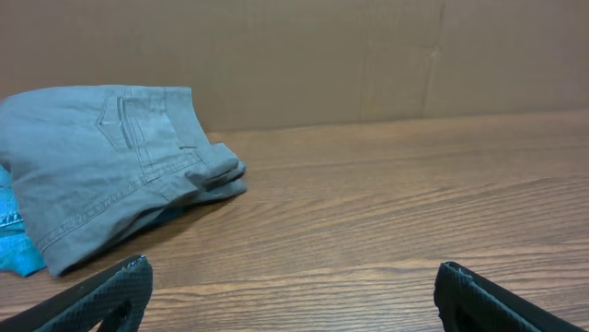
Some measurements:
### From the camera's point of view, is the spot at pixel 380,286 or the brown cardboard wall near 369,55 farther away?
the brown cardboard wall near 369,55

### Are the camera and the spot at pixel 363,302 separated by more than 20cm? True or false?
true

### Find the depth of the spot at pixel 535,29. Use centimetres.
roughly 59.6cm

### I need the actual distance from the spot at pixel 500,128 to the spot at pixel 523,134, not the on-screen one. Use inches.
roughly 1.6in

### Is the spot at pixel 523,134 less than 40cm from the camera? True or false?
false

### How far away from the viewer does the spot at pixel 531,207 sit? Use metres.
roughly 0.384m

